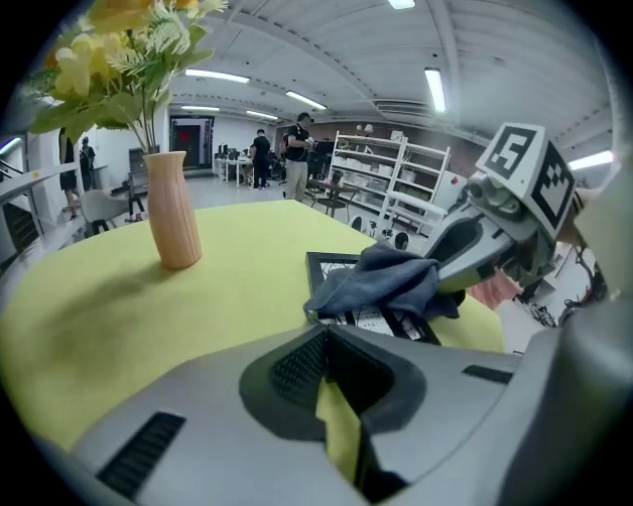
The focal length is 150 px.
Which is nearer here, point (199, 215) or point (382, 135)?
point (199, 215)

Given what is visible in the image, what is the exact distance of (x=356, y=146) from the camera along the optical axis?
3835mm

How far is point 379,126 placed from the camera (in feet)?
11.08

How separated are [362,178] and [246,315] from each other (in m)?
4.35

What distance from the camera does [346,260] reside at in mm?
205

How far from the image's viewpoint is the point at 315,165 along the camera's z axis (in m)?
3.48

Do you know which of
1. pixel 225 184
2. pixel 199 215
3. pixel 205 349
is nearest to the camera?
pixel 205 349

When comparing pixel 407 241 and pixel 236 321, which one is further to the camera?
pixel 407 241

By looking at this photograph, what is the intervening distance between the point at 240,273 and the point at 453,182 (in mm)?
3882

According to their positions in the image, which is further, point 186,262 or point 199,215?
point 199,215

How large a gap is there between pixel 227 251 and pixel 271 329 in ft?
0.44

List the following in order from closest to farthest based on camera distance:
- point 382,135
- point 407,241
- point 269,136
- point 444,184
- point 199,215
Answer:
point 199,215 < point 407,241 < point 444,184 < point 382,135 < point 269,136

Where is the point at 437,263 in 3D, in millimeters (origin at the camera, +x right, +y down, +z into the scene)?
(126, 11, 132)

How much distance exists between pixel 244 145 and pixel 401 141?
5.72 meters

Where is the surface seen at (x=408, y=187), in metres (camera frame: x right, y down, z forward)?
(2.242, -1.589, 3.171)

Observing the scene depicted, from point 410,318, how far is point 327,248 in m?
0.16

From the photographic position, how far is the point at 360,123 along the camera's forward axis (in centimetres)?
363.5

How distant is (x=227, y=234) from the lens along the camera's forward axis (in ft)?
0.78

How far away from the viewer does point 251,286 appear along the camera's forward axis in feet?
0.50

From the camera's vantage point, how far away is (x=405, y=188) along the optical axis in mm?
3231

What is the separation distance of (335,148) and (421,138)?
2.43 m

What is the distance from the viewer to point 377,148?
11.823 feet

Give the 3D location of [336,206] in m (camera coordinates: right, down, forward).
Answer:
(0.315, -0.757, 2.362)
